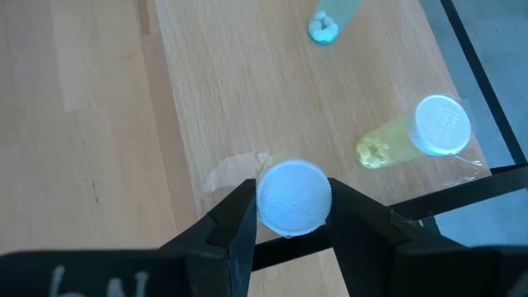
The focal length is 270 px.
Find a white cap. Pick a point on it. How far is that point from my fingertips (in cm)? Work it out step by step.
Where the fingertips would meet: pixel (289, 192), depth ~ 10.9 cm
White cap: pixel (294, 190), depth ~ 9.0 cm
Forward = object depth - fingertip depth = 9.0 - 10.9 = -1.9 cm
Right of the fingertips ~ 0.0 cm
Down from the fingertips ~ -0.4 cm
Straight-line distance = sqrt(forward**2 + right**2 + down**2) = sqrt((-1.9)**2 + 0.0**2 + (-0.4)**2) = 1.9 cm
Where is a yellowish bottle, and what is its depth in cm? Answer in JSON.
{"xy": [430, 132], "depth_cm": 11.3}
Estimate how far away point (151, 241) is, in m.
0.278
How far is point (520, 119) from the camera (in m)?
1.377
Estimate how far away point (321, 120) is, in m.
0.173
